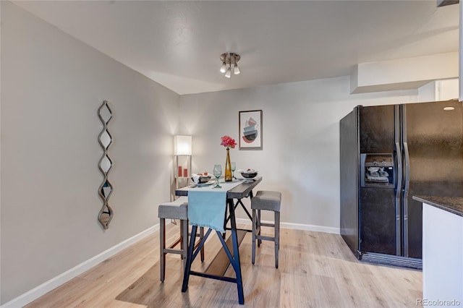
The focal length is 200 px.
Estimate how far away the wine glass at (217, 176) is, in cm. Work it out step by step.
Opposite edges: (217, 164), (217, 187)
True span ≈ 23.0 cm
Span in pixels = 187 - 164 = 23 px
Distance from the camera = focal length * true span / span in pixels = 200 * 23.0 / 23 = 200.0 cm
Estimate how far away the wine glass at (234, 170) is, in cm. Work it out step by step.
Opposite edges: (233, 161), (234, 179)
True span ≈ 20.7 cm
Span in pixels = sqrt((234 - 233)^2 + (179 - 161)^2) = 18 px
Distance from the camera = focal length * true span / span in pixels = 200 * 20.7 / 18 = 230.0 cm
